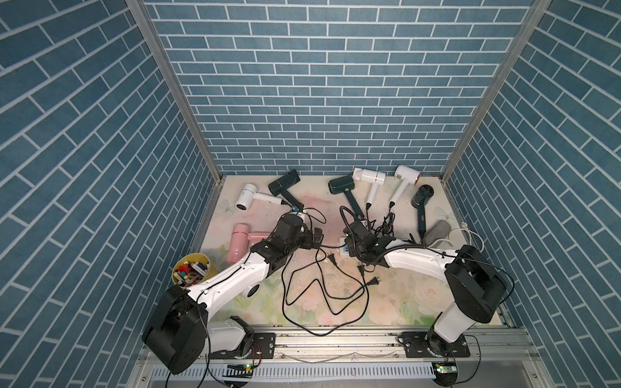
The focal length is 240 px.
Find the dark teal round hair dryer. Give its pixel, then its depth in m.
(424, 192), 1.027 m
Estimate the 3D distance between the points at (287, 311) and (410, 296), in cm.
44.3
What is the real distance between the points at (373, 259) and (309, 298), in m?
0.336
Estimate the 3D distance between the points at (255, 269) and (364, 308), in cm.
46.6
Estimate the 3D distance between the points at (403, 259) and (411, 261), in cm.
2.2
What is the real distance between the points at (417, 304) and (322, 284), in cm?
34.2
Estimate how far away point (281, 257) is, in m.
0.615
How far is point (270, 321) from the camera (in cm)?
80.2
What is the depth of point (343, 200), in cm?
112.9
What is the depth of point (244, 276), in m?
0.522
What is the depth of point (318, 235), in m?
0.762
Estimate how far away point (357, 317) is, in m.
0.812
